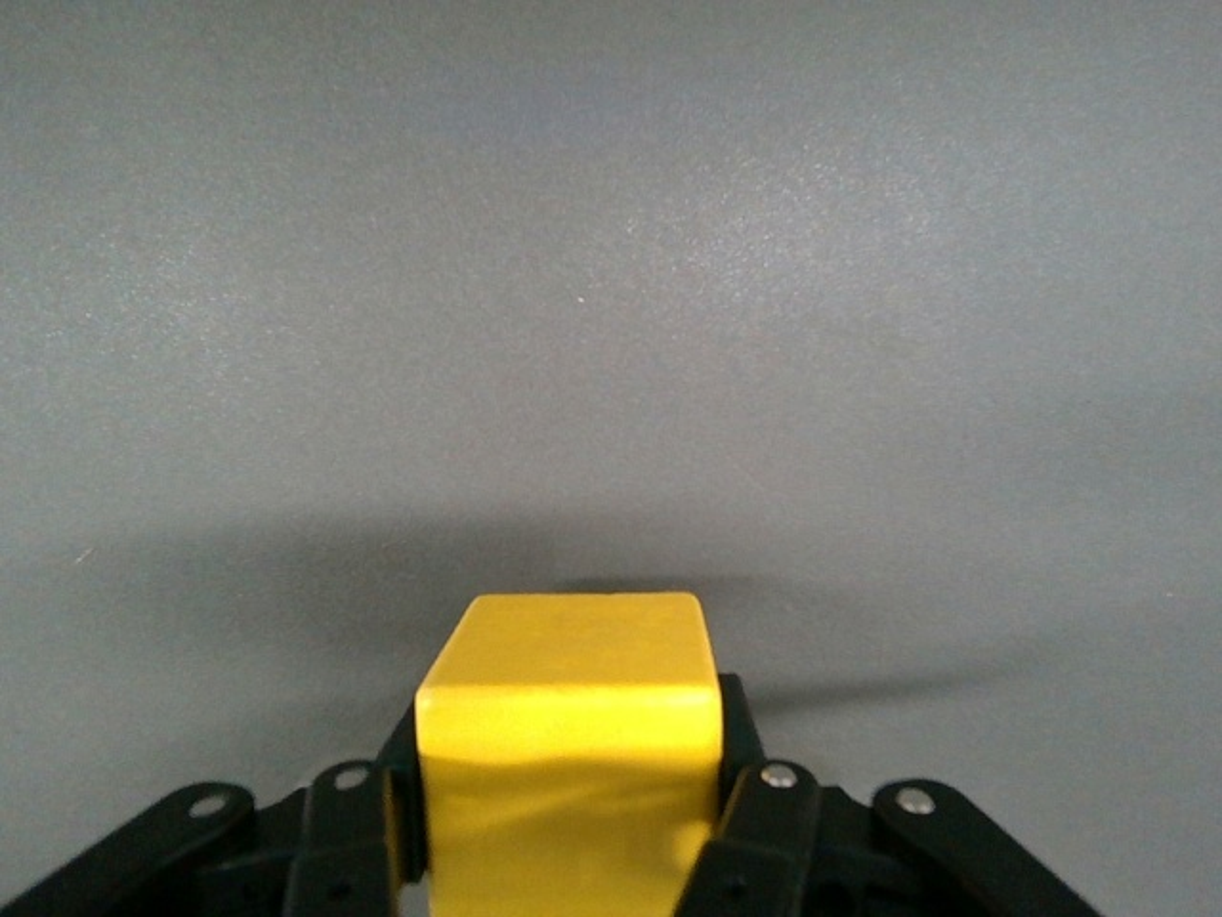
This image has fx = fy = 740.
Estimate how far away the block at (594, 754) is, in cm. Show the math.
Actual size ≈ 4.9 cm
Opposite edges: (419, 754), (722, 754)
Size in pixels = 722 - 419 = 303 px
Depth = focal length × actual size / size in pixels = 740 × 4.9 / 303 = 12.0 cm
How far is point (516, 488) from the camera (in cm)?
18.3
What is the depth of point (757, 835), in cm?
10.0
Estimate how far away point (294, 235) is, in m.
0.17
